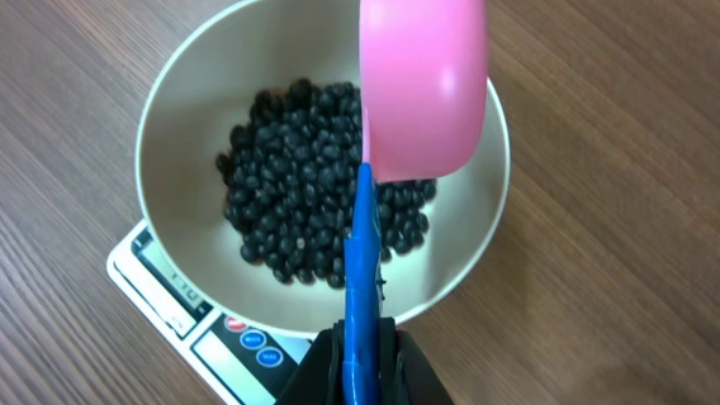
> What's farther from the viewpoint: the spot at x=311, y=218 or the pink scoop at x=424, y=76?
spot at x=311, y=218
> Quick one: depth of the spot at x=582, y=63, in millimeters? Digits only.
311
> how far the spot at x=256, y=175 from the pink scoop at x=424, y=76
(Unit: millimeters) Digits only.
150
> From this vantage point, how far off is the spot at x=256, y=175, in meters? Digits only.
0.234
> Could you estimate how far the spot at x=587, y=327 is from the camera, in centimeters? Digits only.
26.9
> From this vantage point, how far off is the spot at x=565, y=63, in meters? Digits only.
0.311
